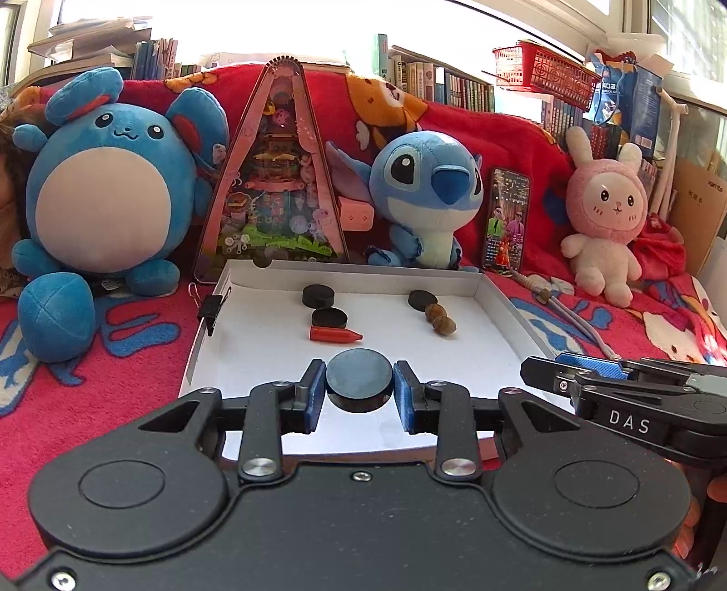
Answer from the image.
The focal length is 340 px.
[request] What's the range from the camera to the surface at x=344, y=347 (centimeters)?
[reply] 29cm from the camera.
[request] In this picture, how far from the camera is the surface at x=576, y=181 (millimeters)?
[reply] It's about 481mm away.
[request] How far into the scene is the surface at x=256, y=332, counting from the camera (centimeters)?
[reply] The camera is 29cm from the surface at x=256, y=332.
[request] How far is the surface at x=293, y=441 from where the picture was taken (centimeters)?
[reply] Roughly 20cm.
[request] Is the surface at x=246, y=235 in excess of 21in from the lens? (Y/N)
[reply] N.
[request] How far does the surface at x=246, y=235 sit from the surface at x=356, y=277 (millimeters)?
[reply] About 127mm apart.
